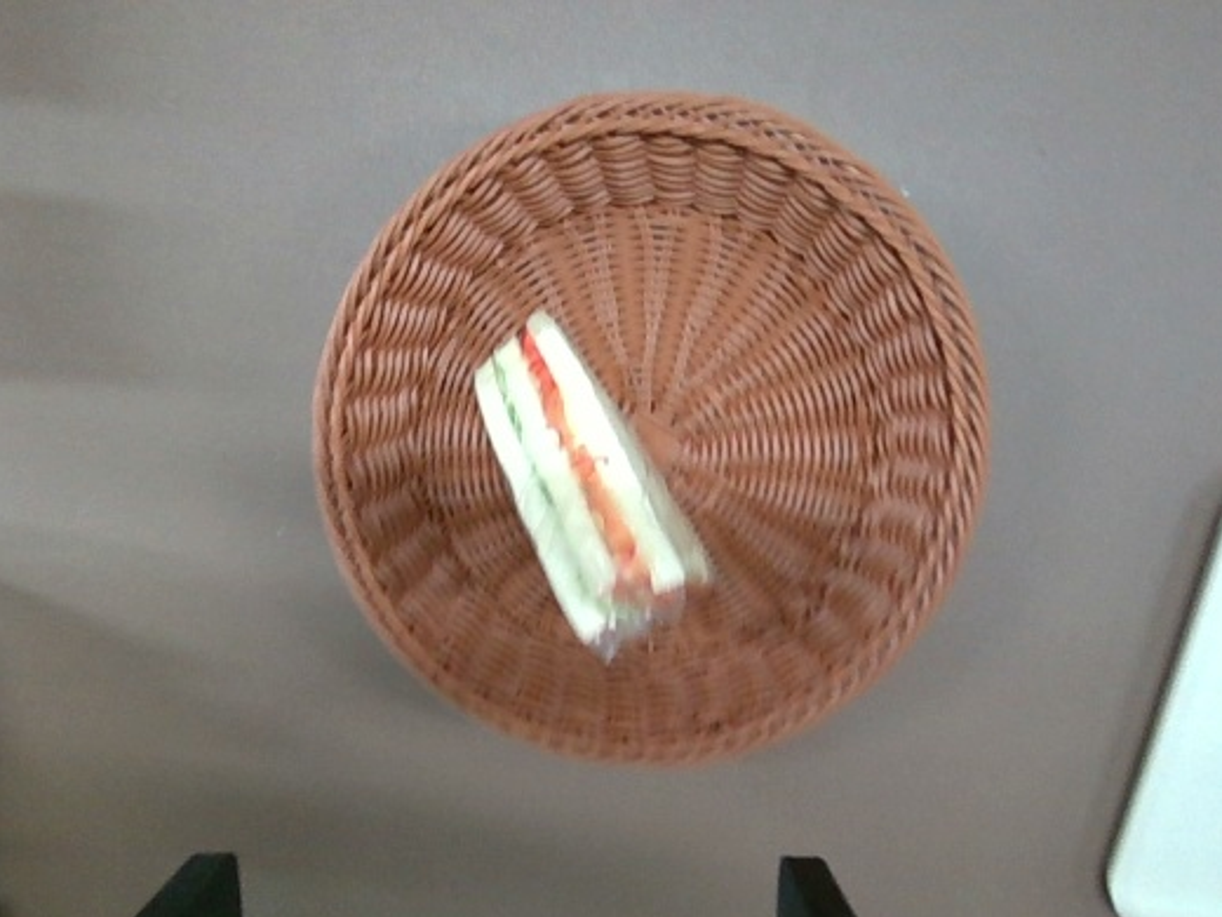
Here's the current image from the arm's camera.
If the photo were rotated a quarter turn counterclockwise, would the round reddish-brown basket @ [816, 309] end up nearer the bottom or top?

top

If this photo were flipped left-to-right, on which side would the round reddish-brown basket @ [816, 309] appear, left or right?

left

